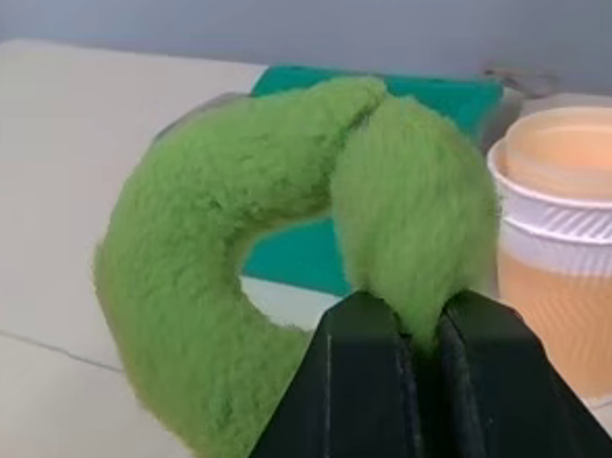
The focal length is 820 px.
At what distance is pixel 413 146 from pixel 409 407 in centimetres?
3.7

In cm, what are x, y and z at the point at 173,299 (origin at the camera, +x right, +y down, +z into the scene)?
(-1.6, 0.9, 10.1)

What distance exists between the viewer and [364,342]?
3.03 inches

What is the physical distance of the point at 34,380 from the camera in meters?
0.371

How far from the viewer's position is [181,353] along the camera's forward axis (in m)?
0.099

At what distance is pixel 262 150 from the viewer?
107 millimetres

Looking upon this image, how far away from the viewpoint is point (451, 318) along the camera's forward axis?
8.4 centimetres

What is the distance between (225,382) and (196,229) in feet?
0.067

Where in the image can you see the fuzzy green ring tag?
(274, 255)

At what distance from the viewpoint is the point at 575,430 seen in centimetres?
6.7

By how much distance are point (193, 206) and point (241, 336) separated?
0.018 meters

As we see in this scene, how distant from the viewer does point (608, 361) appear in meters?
0.319

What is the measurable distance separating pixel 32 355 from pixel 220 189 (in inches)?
12.30

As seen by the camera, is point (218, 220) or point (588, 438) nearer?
point (588, 438)

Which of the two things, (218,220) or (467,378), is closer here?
(467,378)

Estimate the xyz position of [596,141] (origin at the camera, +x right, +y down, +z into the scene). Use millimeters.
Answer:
(109, -32, 308)

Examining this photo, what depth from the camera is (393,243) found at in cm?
9.1
